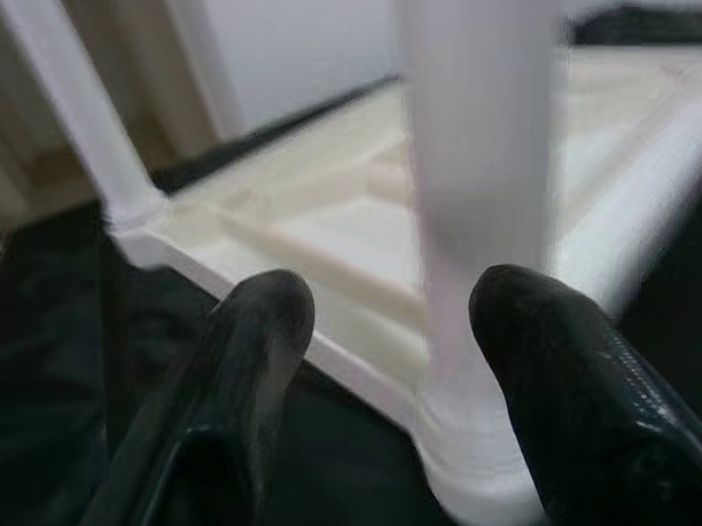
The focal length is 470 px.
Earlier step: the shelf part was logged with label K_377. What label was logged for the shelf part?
K_377

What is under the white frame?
A black, slightly shiny surface is under the white frame.

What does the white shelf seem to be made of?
It seems to be made of molded plastic.

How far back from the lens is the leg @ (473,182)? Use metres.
0.117m

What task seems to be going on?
The gripper seems to be handling or assembling a white plastic rack with upright posts.

